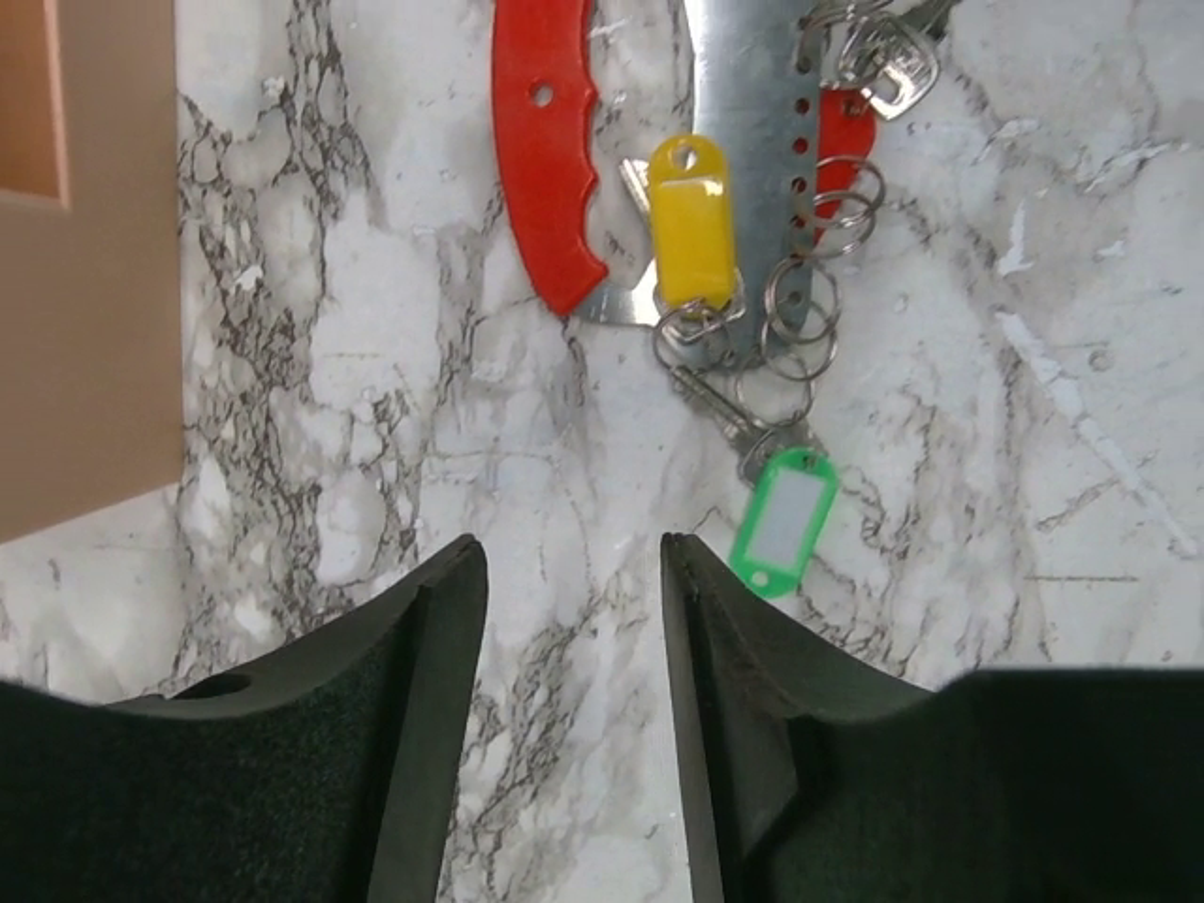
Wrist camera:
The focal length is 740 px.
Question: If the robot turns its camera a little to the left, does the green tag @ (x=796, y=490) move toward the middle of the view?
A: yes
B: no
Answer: B: no

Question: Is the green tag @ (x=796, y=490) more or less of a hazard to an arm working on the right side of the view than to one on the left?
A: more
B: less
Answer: A: more

